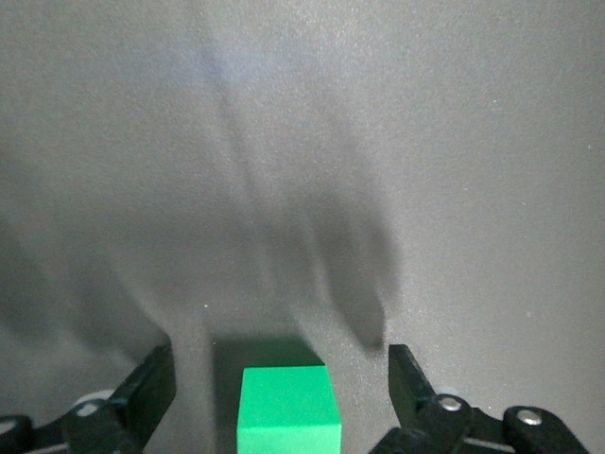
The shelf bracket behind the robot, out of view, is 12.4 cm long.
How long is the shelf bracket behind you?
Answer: The shelf bracket is 12.4 cm long.
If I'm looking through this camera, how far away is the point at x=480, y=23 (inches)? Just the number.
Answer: 5.1
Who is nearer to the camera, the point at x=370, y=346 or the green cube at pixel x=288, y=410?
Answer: green cube at pixel x=288, y=410
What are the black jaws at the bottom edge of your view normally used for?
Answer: Gripping and picking things up
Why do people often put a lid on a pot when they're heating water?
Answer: A lid traps heat and steam, so the water comes to the boil faster.
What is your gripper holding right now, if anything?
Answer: Nothing that can be seen
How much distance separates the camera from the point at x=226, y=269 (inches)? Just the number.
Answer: 5.6
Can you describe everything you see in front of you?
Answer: I'm looking at a plain grey surface with soft, dark shadows spread across its left and middle. A bright green block sits at the bottom edge, between two black gripper fingers with metal screws. The rest of the surface looks empty.
